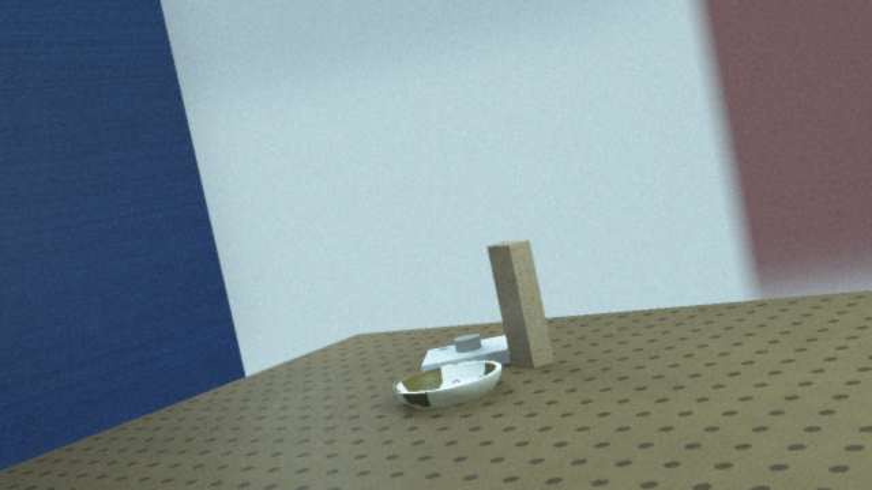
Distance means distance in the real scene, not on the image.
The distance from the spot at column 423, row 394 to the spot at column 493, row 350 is 12.7 cm.
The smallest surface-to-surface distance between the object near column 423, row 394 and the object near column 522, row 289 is 3.0 cm.
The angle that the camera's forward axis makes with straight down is 86 deg.
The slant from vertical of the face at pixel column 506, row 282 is 0 deg.
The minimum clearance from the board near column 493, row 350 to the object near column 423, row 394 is 3.3 cm.
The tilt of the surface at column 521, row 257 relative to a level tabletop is 90 deg.
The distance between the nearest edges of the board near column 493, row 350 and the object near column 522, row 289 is 1.0 cm.
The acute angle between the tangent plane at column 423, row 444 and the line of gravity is 90 deg.
